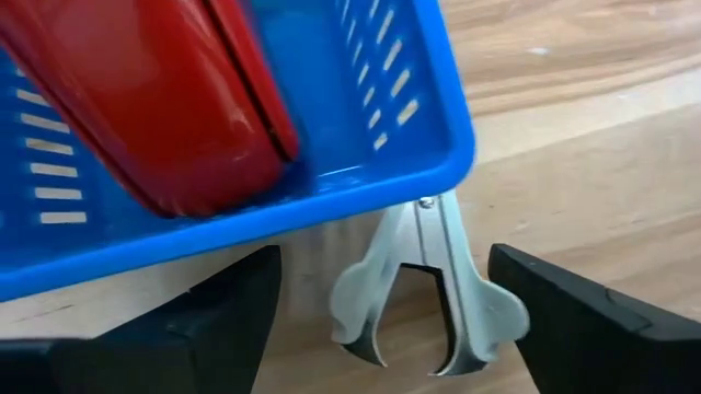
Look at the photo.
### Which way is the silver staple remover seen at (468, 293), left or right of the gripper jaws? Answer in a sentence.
The side of the gripper that the silver staple remover seen at (468, 293) is on is the right.

